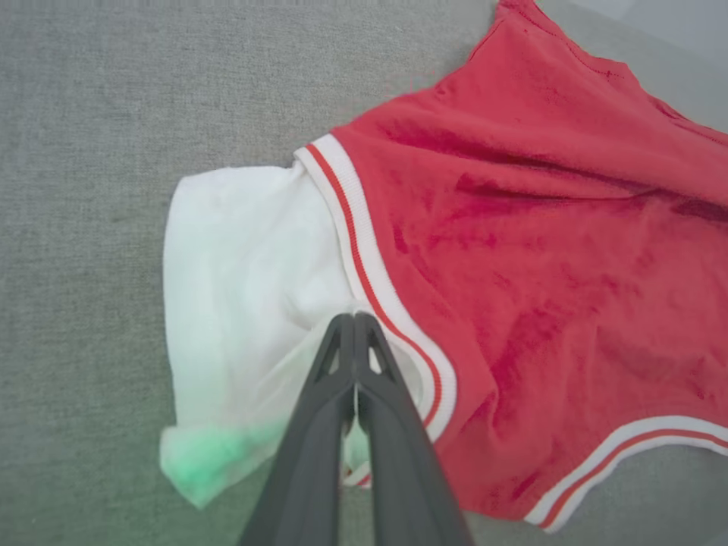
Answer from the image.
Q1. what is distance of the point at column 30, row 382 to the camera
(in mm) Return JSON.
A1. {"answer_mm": 106}

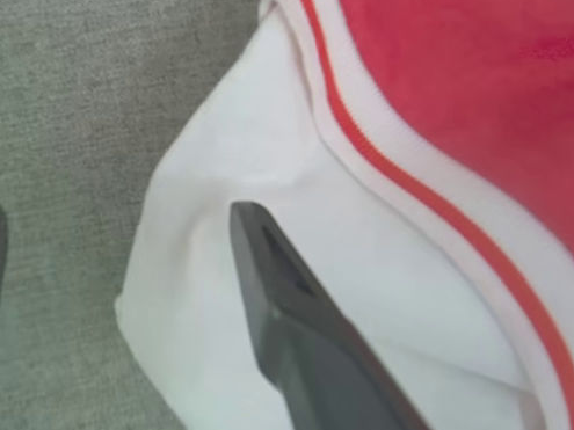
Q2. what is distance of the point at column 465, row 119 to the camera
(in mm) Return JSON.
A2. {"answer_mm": 139}

